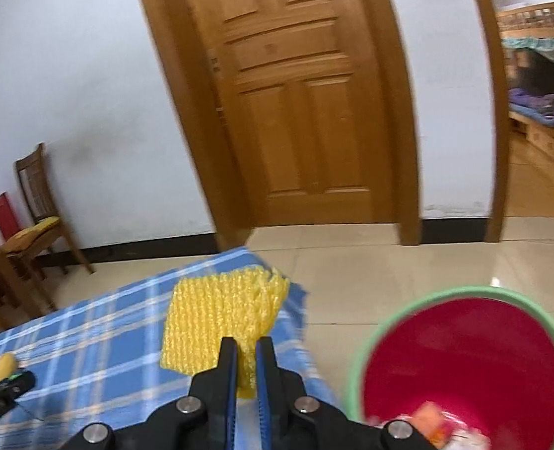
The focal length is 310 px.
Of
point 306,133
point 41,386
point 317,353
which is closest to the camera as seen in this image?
point 41,386

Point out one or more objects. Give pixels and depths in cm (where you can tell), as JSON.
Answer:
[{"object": "blue checked table", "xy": [104, 352], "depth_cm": 29.2}, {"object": "yellow foam fruit net", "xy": [224, 322]}, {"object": "red bin", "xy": [464, 366], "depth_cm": 32.1}]

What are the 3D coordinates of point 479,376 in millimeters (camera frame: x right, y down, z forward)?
(285, 190, 310)

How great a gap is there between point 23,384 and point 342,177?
1472 mm

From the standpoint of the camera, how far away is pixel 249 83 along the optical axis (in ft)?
4.495

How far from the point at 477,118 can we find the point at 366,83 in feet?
1.662

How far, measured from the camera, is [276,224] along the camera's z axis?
170.1 cm

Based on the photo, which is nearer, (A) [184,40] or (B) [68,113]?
(A) [184,40]

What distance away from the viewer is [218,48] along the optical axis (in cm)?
130.8

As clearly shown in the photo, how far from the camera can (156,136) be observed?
1.330 m

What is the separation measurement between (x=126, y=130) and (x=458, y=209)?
5.238ft

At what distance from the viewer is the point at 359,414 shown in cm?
20.6

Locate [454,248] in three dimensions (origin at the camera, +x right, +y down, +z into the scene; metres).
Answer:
(0.814, 0.079, 1.222)

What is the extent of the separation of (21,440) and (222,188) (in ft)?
4.382

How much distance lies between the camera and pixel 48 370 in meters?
0.268

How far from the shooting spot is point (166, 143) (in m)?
1.338

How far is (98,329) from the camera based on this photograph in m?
0.333

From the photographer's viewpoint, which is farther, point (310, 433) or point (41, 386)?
point (41, 386)
